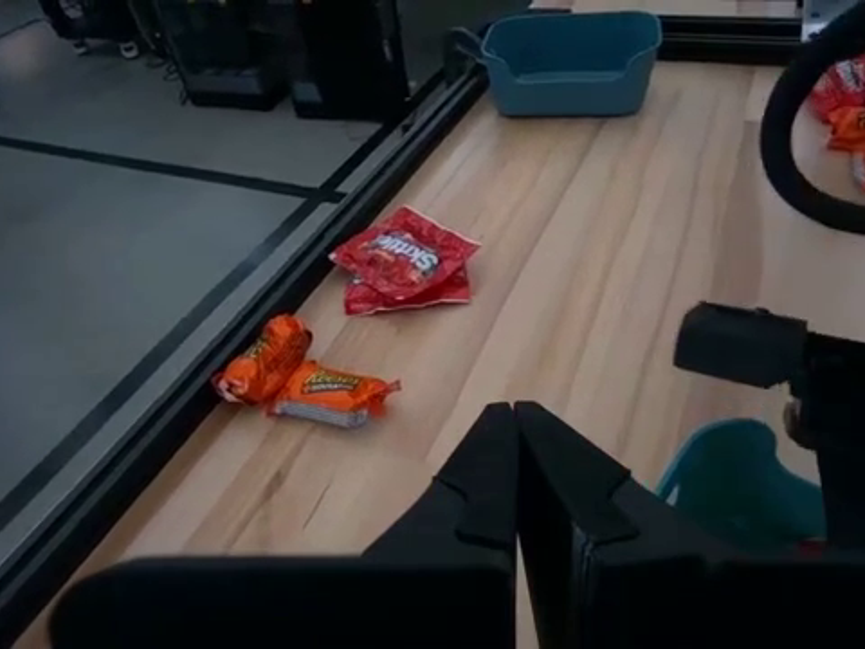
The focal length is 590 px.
Input: After applying np.flipud to the image, which would appear lower, the red pack located at (404, 253) or the orange pack located at (256, 375)?
Output: the red pack
Input: A vertical line starts at the photo's centre and slides sideways. To reach a side edge without ever crossing the orange pack located at (256, 375), which way should it slide, left or right?
Output: right
Input: The orange pack located at (256, 375) would fall on which page of a book spread, right or left, if the image is printed as-is?
Output: left
Input: In a y-up frame laid over the photo, is the y component of the offset vector from the orange pack located at (256, 375) toward the red pack located at (404, 253) positive or negative?
Output: positive
